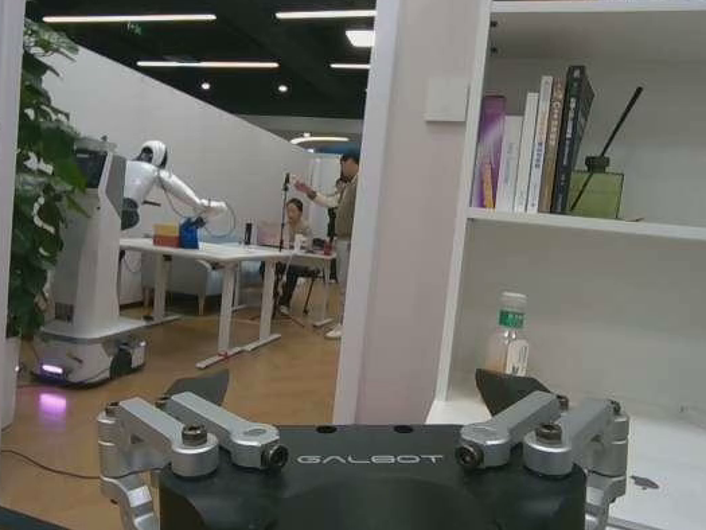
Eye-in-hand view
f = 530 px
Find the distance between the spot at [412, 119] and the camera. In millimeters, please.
Its depth is about 1158 millimeters.
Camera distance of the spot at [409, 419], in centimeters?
119.6 centimeters.
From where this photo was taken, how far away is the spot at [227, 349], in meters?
The camera is 3.626 meters from the spot at [227, 349].
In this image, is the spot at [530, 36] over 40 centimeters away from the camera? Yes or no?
yes
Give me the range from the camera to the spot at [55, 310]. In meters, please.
Depth: 2.736 meters.
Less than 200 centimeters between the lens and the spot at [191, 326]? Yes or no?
no
